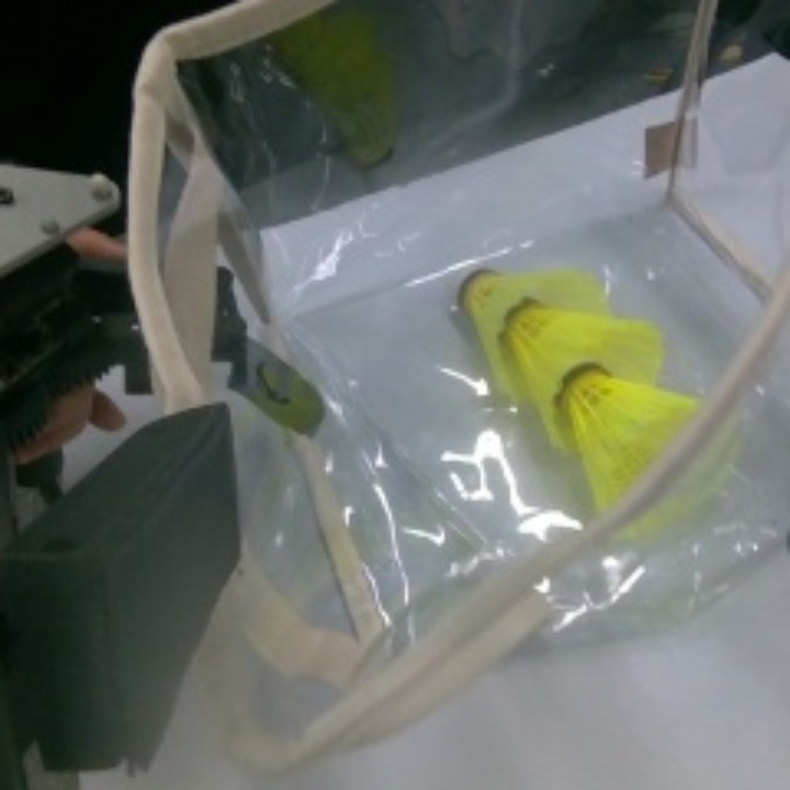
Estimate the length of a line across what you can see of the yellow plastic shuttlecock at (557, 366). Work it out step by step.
Actual span ≈ 5.3 cm
Opposite edges: (523, 394), (618, 318)
Span in pixels = √((618 − 523)² + (394 − 318)²) = 122 px
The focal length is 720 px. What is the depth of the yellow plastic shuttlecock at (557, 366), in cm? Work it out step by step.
Distance = focal length × actual span / span in pixels = 720 × 5.3 / 122 = 31.3 cm
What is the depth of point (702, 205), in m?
0.403
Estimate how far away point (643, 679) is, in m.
0.261
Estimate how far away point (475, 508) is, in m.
0.306
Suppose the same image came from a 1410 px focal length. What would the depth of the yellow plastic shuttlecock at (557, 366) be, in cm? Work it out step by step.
Distance = focal length × actual span / span in pixels = 1410 × 5.3 / 122 = 61.3 cm
